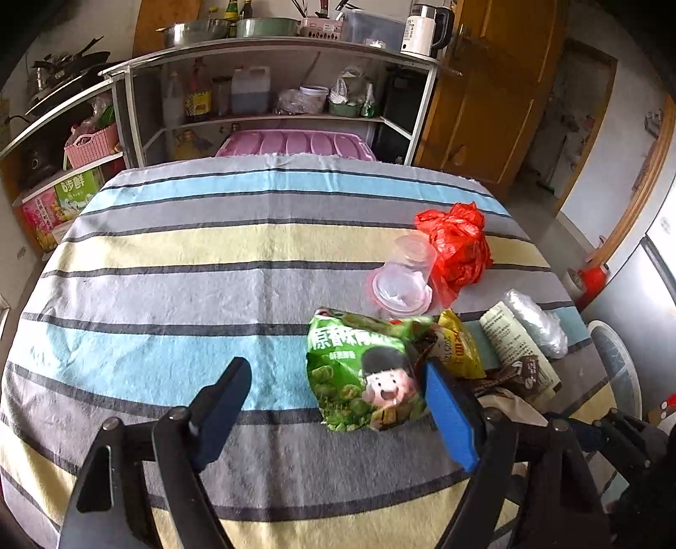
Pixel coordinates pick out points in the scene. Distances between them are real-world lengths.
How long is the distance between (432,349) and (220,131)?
1.172 m

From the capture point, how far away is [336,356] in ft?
0.392

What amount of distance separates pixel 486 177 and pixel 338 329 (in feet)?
5.033

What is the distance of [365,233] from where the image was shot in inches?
8.57

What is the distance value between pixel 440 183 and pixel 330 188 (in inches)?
6.46

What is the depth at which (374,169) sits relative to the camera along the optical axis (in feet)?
1.006

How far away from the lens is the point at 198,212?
0.689 feet

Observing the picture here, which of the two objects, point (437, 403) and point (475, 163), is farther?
point (475, 163)

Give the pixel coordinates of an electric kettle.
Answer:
[424, 30]

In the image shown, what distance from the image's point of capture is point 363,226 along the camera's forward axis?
223mm

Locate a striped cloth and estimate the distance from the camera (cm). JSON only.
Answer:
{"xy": [168, 270], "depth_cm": 16.4}

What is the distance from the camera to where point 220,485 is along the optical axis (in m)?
0.089

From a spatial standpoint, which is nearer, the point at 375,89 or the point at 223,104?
the point at 223,104

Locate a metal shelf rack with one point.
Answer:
(270, 55)

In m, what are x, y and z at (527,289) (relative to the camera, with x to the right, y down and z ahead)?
(0.191, -0.001, 0.206)

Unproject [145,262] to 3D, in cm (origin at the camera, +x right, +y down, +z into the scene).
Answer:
(-14.9, -2.2, 16.5)

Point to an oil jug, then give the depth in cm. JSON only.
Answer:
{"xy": [249, 91], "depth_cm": 75.8}

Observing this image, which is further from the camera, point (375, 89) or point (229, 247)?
point (375, 89)

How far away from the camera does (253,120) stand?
0.882 m

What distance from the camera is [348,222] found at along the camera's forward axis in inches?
8.82

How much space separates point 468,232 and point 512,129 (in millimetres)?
1438
